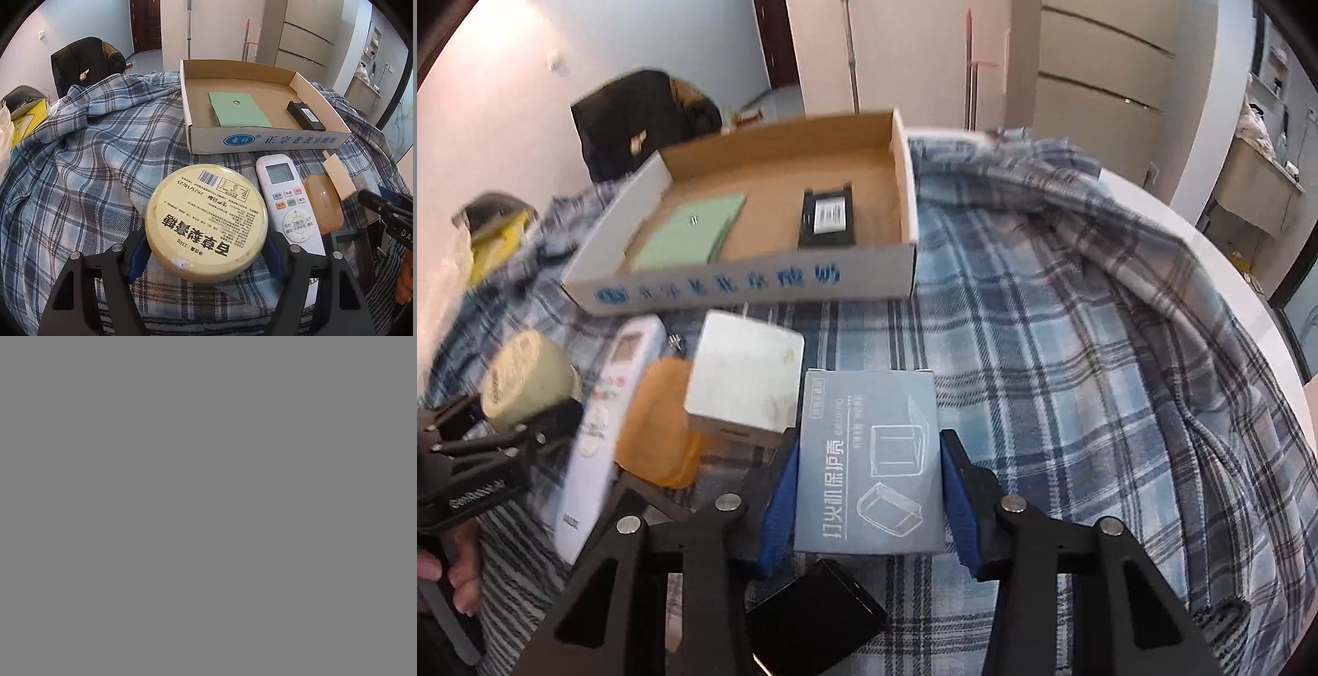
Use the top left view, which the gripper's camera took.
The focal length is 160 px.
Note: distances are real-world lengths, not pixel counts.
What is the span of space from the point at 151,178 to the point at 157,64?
297.7 cm

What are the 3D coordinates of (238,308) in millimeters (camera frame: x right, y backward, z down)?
(24, -85, 99)

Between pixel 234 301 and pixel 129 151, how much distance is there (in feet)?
0.574

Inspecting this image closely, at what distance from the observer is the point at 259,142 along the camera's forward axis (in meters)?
0.154

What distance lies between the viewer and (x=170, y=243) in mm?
68

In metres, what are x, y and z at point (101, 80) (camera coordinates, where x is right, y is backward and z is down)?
(-0.826, -0.874, -0.744)

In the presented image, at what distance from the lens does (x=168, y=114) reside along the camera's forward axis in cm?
19.7

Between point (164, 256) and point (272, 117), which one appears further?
point (272, 117)

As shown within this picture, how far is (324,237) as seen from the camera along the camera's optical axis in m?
0.106

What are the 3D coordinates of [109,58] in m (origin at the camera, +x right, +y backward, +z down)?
(-0.760, -0.812, -0.912)

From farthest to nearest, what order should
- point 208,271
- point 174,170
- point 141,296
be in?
point 174,170 → point 141,296 → point 208,271

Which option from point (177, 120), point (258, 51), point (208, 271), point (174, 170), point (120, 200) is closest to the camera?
point (208, 271)

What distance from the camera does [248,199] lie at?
0.086 m

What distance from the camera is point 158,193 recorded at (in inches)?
3.30

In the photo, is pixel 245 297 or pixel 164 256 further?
pixel 245 297

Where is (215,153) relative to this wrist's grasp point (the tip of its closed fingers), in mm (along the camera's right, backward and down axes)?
(10, -32, -56)

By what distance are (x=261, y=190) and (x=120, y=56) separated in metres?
1.404

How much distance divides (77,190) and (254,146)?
0.615ft

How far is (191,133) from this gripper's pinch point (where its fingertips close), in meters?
0.071

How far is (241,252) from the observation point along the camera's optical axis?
0.226ft

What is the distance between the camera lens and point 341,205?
0.122 metres

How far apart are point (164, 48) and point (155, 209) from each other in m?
1.663

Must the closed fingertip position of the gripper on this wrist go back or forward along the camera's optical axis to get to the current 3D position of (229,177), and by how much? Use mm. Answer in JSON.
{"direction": "back", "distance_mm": 37}

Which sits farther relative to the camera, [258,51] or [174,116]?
[258,51]

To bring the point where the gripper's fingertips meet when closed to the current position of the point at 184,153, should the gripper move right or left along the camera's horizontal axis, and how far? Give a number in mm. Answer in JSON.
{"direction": "left", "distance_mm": 22}

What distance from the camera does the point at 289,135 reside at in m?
0.146

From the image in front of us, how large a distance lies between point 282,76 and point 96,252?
40.0 cm
